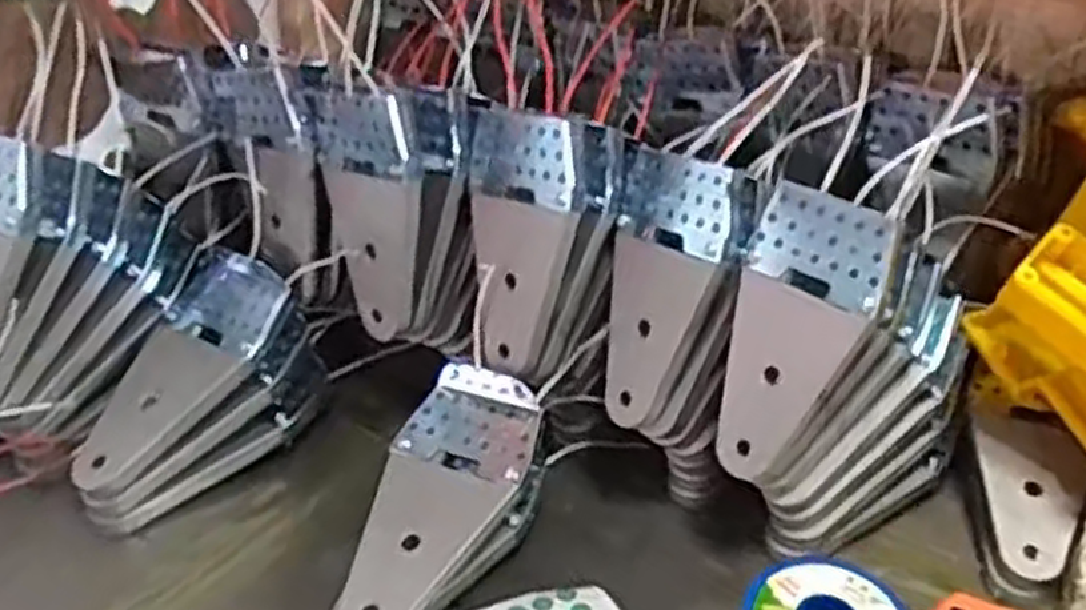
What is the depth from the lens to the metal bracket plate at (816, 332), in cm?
48.7
